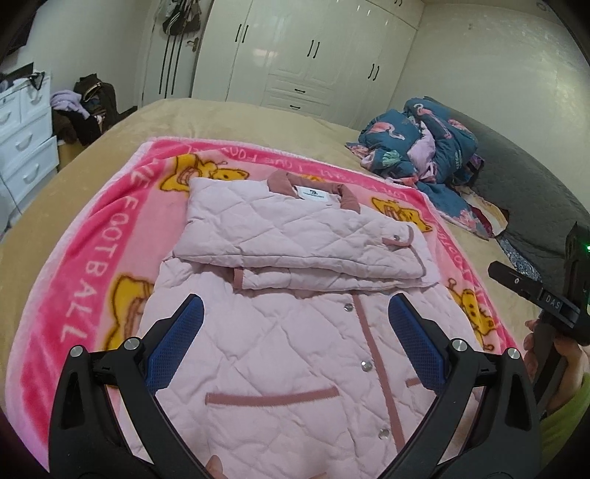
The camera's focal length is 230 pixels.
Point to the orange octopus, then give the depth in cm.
I don't see any orange octopus in this image.
Give the pixel coordinates of a bed.
(221, 121)
